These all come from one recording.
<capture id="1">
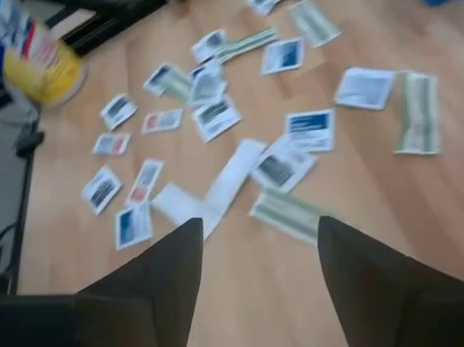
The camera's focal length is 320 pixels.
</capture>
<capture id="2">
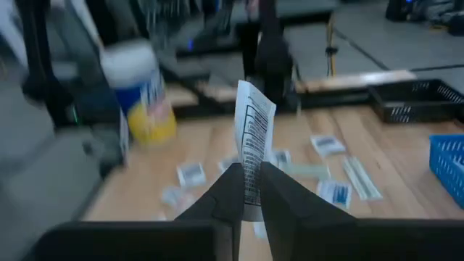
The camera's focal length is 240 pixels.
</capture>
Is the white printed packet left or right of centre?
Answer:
right
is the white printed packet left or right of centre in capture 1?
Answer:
right
